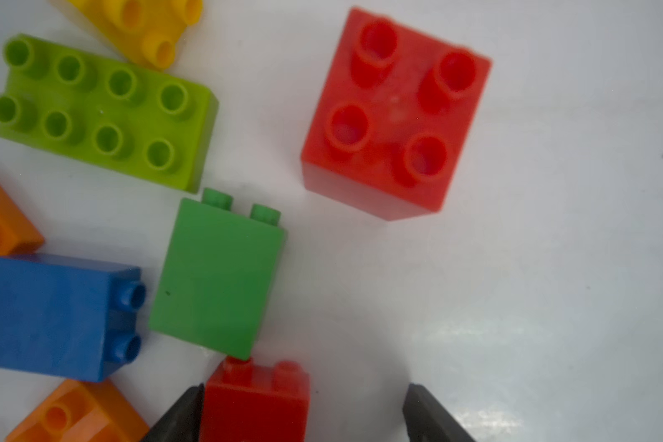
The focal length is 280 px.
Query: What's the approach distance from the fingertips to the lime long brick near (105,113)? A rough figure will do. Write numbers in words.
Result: Thirty-two millimetres.
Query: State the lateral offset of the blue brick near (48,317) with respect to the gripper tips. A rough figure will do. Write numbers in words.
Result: Left: seventy-six millimetres.
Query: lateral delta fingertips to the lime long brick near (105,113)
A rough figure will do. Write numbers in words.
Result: Left: sixty-two millimetres.
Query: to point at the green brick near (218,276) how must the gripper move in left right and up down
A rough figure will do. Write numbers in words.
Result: Left: twenty-six millimetres, up: forty-three millimetres.
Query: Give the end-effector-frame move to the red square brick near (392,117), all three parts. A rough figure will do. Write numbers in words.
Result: Right: seventeen millimetres, up: eighty-four millimetres, forward: one millimetre.
